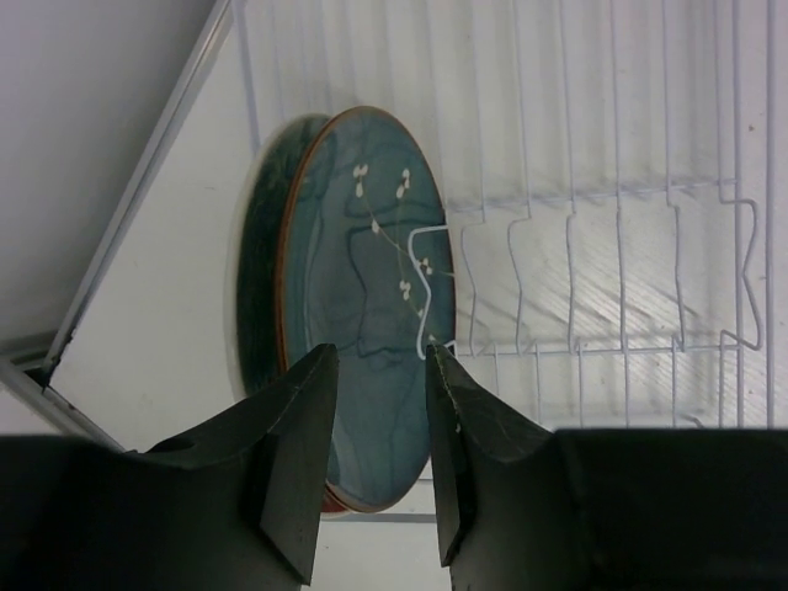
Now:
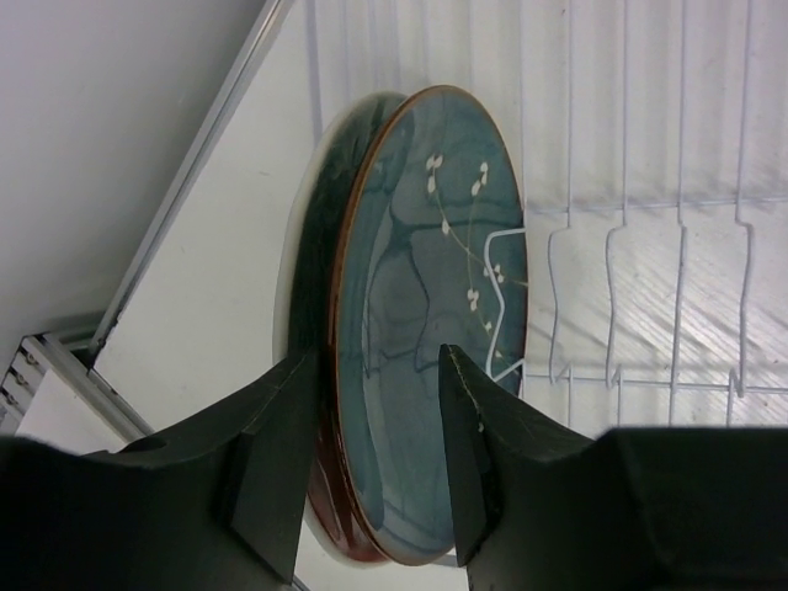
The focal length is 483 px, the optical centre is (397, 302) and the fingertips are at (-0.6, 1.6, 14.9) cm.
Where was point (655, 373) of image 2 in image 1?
[567, 344]
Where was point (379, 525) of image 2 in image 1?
[337, 483]
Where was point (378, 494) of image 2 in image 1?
[334, 459]
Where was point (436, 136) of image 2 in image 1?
[359, 148]
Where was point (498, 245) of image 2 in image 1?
[422, 241]
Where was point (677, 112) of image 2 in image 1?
[567, 121]
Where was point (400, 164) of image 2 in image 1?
[323, 172]
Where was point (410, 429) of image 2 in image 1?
[357, 404]
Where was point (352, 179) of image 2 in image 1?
[287, 188]
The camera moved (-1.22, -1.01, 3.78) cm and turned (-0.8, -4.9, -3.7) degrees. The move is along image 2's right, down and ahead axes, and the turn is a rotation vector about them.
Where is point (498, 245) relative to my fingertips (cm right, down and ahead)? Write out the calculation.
In image 1: (422, 241)
Lens distortion: small
Without the rotation = (422, 241) rotated by (0.8, 4.9, 3.7) degrees = (468, 237)
Disparity in x = 468 - 498 = -30 px
Pixels from centre = 468 - 397 = 71 px
Depth = (focal length * move right - pixels from centre * move ahead) / disparity = (483 * (-1.22) - 71 * 3.78) / (-30) = (-589.26 - 268.38) / (-30) = -857.64 / (-30) = 28.6 cm
Right of the camera = (x - centre x) * depth / focal length = (498 - 397) * 28.6 / 483 = 6.0 cm
Down from the camera = (y - centre y) * depth / focal length = (245 - 302) * 28.6 / 483 = -3.4 cm
From the fingertips = (right, down, depth) - fingertips = (6.0, -3.4, 28.6) - (-0.6, 1.6, 14.9) = (6.6, -5.0, 13.7) cm
Between the fingers? no
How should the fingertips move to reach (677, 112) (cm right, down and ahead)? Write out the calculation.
In image 1: (567, 121)
Lens distortion: small
Without the rotation = (567, 121) rotated by (0.8, 4.9, 3.7) degrees = (628, 120)
Disparity in x = 628 - 677 = -49 px
Pixels from centre = 628 - 397 = 231 px
Depth = (focal length * move right - pixels from centre * move ahead) / disparity = (483 * (-1.22) - 231 * 3.78) / (-49) = (-589.26 - 873.18) / (-49) = -1462.44 / (-49) = 29.8 cm
Right of the camera: about 17.6 cm
Down from the camera: about -11.9 cm
From the fingertips = (right, down, depth) - fingertips = (17.6, -11.9, 29.8) - (-0.6, 1.6, 14.9) = (18.2, -13.5, 14.9) cm
Between the fingers? no
